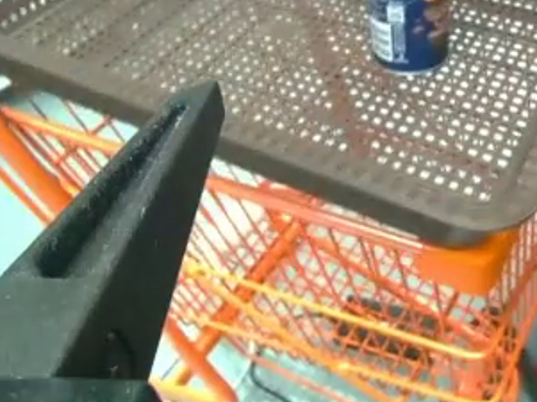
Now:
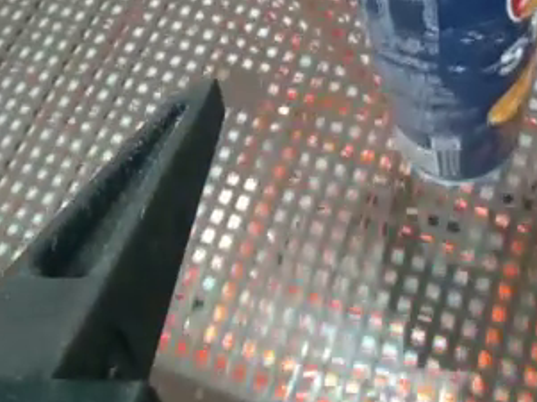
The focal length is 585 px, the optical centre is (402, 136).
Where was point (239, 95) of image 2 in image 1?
[280, 32]
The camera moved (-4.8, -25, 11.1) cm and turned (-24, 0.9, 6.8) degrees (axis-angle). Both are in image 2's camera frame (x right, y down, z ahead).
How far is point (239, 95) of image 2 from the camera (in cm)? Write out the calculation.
Match in image 1: (280, 32)
Lens distortion: small
Without the rotation = (280, 32) rotated by (24, -0.9, -6.8) degrees = (217, -240)
Shift in y = -240 − 95 = -335 px
Pixels from centre = -240 − 136 = -376 px
Depth = (focal length × move down − pixels from centre × move ahead) ÷ shift = (585 × (-25) − (-376) × 11.1) ÷ (-335) = (-14625 − (-4173.6)) ÷ (-335) = -10451.4 ÷ (-335) = 31.2 cm
